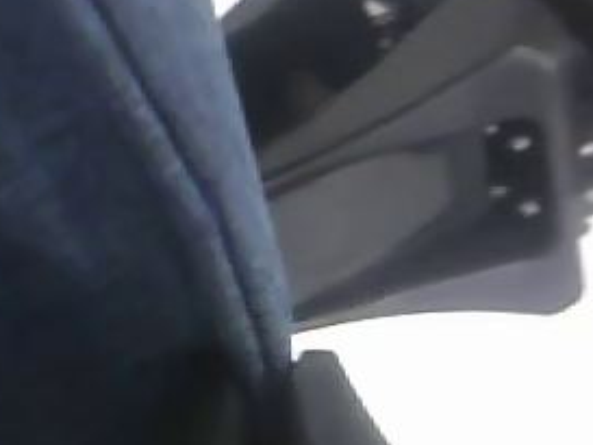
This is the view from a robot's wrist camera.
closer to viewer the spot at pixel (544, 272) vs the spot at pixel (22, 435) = The spot at pixel (22, 435).
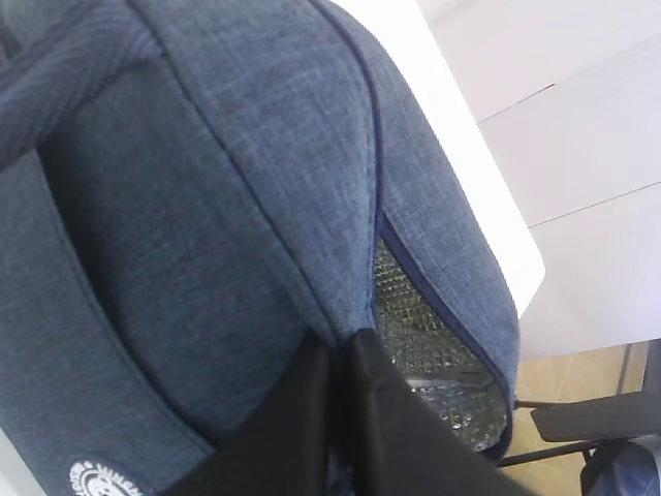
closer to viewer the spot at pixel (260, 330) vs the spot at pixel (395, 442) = The spot at pixel (395, 442).
